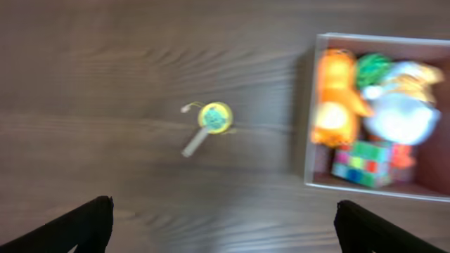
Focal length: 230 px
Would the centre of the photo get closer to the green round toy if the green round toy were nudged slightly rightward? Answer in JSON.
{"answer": "no"}
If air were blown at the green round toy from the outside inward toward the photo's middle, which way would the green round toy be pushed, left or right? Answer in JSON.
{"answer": "left"}
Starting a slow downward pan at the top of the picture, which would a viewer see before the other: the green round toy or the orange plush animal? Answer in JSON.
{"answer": "the green round toy"}
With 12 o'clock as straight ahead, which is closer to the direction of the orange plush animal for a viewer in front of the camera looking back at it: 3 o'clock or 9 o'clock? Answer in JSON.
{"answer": "9 o'clock"}
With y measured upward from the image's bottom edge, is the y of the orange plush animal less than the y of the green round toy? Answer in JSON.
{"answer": "yes"}
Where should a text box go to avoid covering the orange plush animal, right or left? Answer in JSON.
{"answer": "left"}
